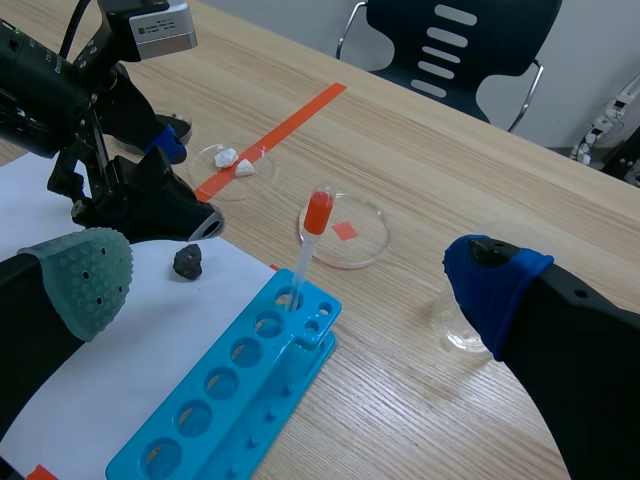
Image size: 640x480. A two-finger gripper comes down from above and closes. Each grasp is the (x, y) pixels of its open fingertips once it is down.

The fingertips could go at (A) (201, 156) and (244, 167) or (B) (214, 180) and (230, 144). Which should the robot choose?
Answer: B

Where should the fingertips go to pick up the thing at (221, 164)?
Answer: [[205, 177], [244, 148]]

